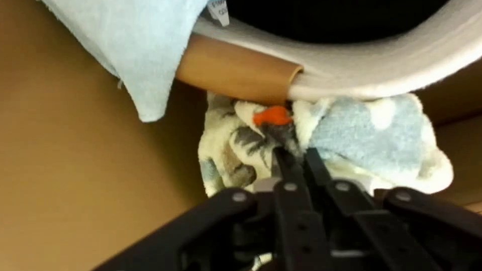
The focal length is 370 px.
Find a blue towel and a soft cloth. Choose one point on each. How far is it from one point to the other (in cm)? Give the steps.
Blue towel: pixel (127, 0), depth ≈ 20.7 cm
Soft cloth: pixel (371, 136), depth ≈ 16.4 cm
Gap in the image plane ≈ 14.3 cm
Depth gap = 20.7 − 16.4 = 4.3 cm
Straight-line distance = √(gap in the image plane² + depth gap²) = √(14.3² + 4.3²) = 14.9 cm
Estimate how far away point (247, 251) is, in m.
0.124
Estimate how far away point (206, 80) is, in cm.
21.1
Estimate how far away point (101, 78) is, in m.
0.290
